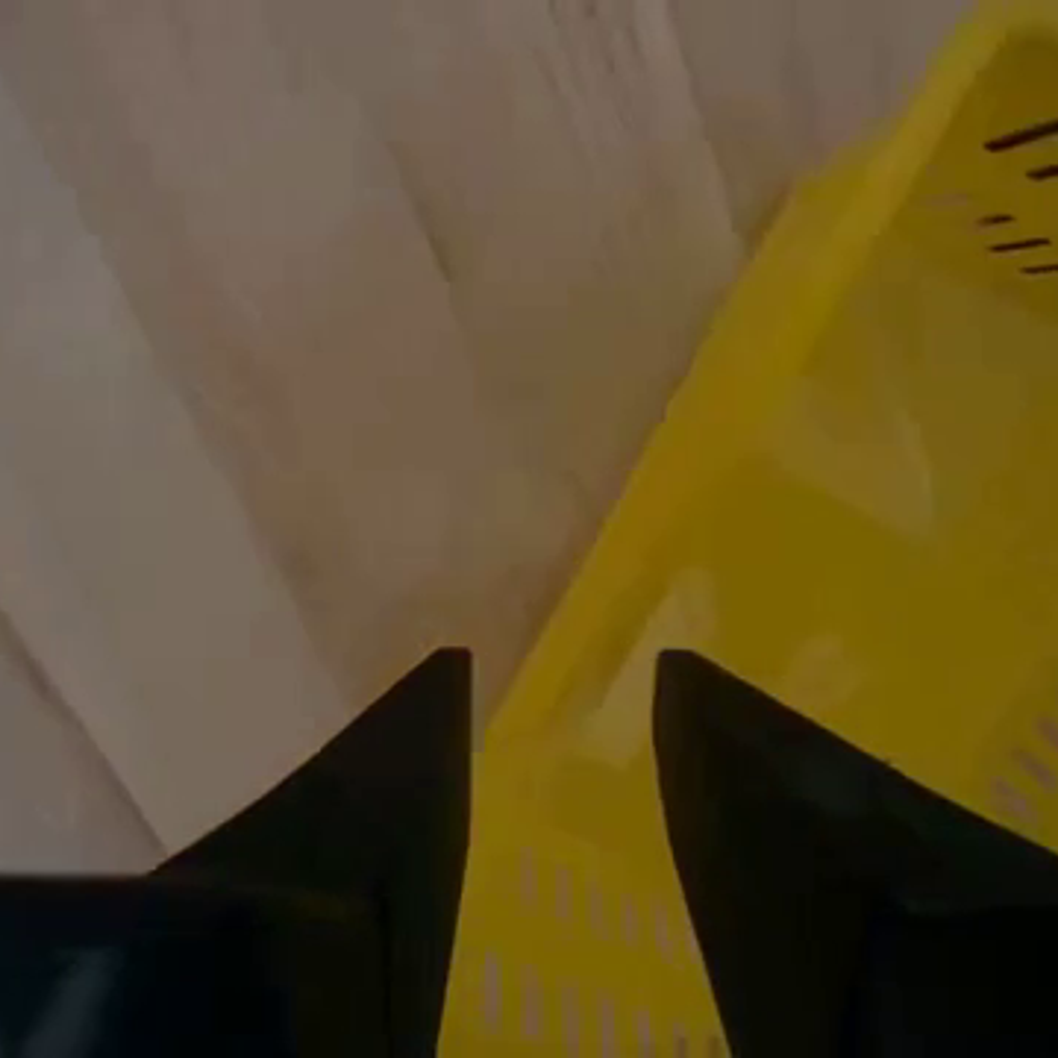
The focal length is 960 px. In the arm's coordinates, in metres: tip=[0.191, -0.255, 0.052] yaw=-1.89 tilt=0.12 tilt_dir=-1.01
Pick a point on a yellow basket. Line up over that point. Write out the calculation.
Yellow basket: at (956, 442)
Going straight down, the gripper lands at: (516, 532)
Error right in the picture ≈ 0.089 m
Error up in the picture ≈ 0.016 m
Picture right, in the arm's axes = (cos(yaw), sin(yaw)) = (cos(-1.89), sin(-1.89)) = (-0.314, -0.949)
Picture up, in the arm's axes = (-sin(yaw), cos(yaw)) = (0.949, -0.314)
Move = error right × picture right + error up × picture up = 0.089 × (-0.314, -0.949) + 0.016 × (0.949, -0.314) = (-0.013, -0.089) m
Target = tip + move = (0.191, -0.255) + (-0.013, -0.089) = (0.178, -0.344) m
Length of the move = √((-0.013)² + (-0.089)²) = 0.090 m
Lined up already (within 0.02 m)? 0.090 ≥ 0.02, so no
